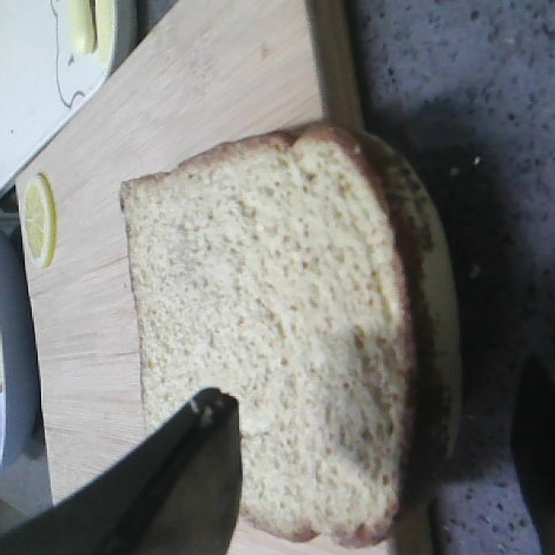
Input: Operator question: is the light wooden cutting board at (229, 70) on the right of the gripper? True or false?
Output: false
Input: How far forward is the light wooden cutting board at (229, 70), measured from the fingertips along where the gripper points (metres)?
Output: 0.115m
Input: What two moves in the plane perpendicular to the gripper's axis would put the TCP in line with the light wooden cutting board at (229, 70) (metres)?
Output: left: 0.049m; up: 0.065m
